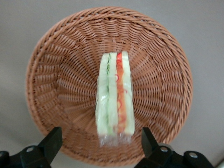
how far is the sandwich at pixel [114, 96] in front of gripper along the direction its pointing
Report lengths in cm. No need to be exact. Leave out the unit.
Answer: 3
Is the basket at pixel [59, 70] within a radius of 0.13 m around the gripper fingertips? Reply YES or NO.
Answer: NO.
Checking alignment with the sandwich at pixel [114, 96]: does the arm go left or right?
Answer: right
